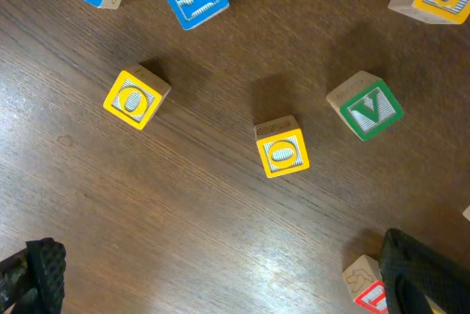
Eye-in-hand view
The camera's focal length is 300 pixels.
Query: Estimate how far the cube near <279, 136> sits to the left or right of the gripper tips.
(1) 1.8 inches right
(2) 1.8 inches left
Result: 1
Query: How far ahead, along the approach direction, is the cube near <279, 136> from the gripper fingers?
(1) 0.9 inches
(2) 4.4 inches
(3) 2.6 inches
(4) 1.5 inches
Result: 2
